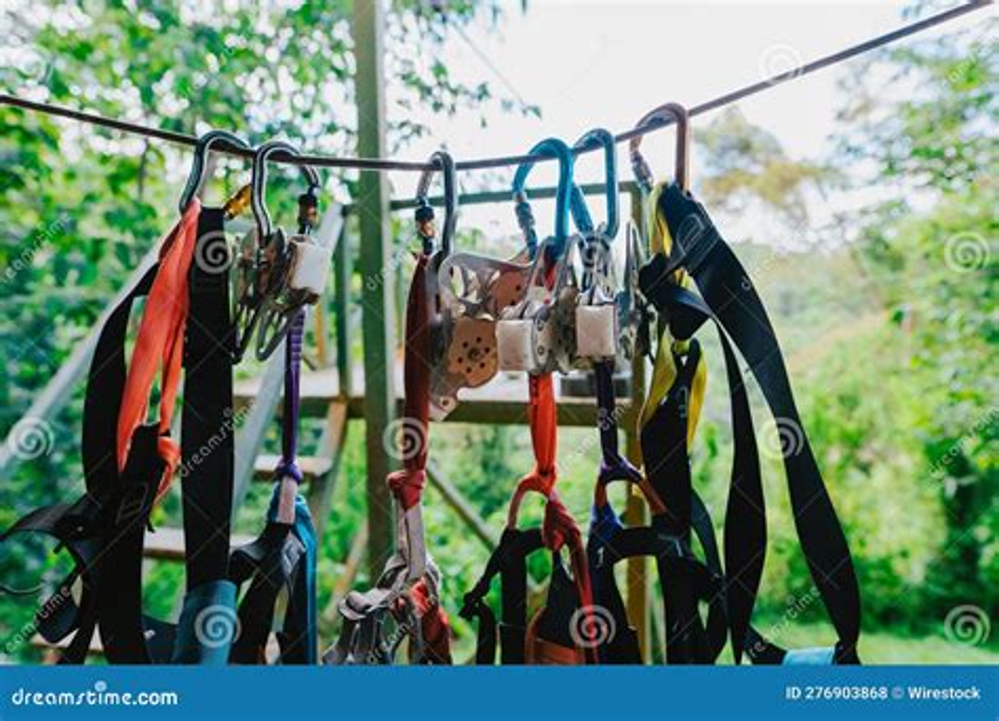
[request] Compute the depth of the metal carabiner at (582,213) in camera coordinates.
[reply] ~1169 millimeters
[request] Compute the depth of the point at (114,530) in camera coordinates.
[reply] ~1121 millimeters
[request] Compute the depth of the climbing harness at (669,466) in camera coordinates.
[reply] ~1145 millimeters
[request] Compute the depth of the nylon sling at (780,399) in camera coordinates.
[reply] ~1124 millimeters
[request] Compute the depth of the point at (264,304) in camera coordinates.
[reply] ~1163 millimeters
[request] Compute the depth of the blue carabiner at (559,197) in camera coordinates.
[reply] ~1143 millimeters
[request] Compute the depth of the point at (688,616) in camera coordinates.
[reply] ~1143 millimeters
